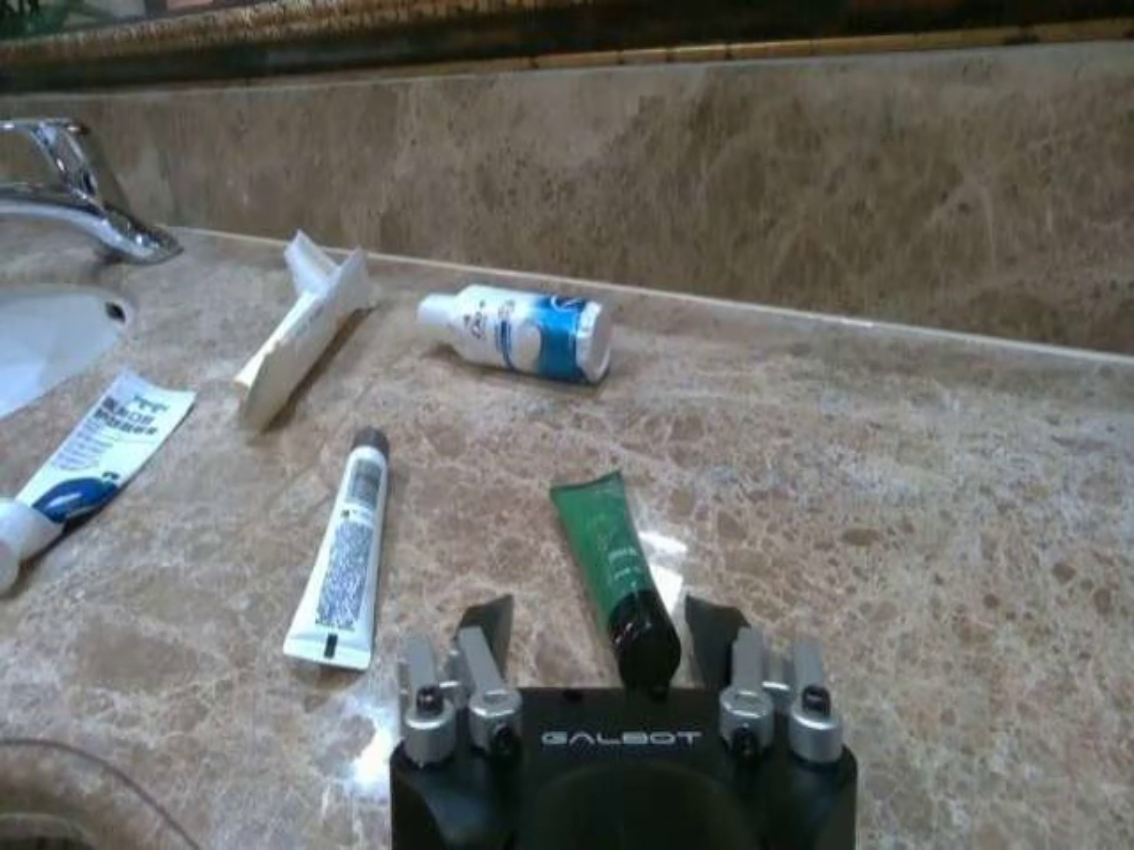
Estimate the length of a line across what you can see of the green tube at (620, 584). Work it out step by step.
Physical size ≈ 2.6 cm
Endpoints: (591, 595), (651, 574)
Size in pixels = √((651 - 591)² + (595 - 574)²) = 64 px
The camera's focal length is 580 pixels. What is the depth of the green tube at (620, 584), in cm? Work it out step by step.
Distance = focal length × physical size / size in pixels = 580 × 2.6 / 64 = 23.6 cm
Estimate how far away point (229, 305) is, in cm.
53.8
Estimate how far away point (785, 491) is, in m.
0.282
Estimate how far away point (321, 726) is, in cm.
22.2
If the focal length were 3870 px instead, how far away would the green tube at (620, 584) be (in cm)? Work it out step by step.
Distance = focal length × physical size / size in pixels = 3870 × 2.6 / 64 = 157.2 cm
